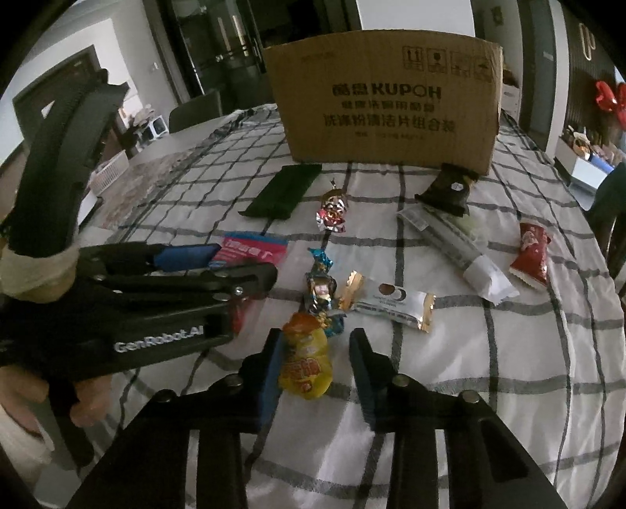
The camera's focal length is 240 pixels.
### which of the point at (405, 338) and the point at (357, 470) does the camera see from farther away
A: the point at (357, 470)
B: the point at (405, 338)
B: the point at (405, 338)

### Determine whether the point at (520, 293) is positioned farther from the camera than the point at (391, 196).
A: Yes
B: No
B: No

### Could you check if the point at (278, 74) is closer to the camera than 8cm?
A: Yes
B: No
B: No

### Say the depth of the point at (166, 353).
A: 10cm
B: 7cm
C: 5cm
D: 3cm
B: 7cm

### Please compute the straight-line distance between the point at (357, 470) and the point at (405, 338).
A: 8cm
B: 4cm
A: 8cm

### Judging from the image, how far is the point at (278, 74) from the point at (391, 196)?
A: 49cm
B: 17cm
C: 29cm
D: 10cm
B: 17cm

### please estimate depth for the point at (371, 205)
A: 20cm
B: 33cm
A: 20cm

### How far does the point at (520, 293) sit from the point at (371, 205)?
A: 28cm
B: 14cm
B: 14cm

